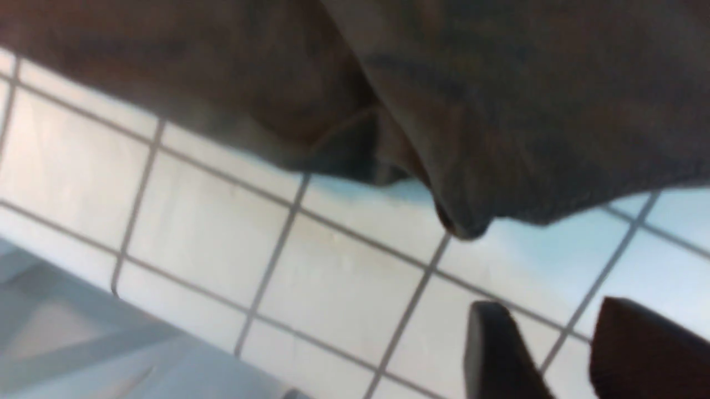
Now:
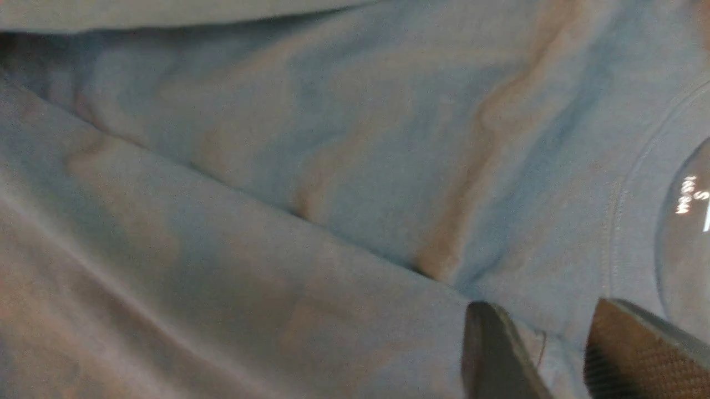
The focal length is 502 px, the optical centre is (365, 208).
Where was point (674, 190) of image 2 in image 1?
out of view
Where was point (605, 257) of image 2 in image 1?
out of view
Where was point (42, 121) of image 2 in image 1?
out of view
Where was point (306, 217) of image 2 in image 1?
out of view
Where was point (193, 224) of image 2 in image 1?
out of view
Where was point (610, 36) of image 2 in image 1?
out of view
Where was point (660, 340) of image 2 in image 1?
on the gripper
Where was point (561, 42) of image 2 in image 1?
out of view
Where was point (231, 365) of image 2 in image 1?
out of view
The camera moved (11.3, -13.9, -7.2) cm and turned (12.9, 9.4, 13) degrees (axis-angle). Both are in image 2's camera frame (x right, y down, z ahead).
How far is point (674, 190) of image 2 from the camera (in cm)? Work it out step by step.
In image 1: out of view, so can't triangulate
Estimated depth: about 23.8 cm
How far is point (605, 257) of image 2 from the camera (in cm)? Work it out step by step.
In image 1: out of view, so can't triangulate
Estimated depth: about 23.7 cm
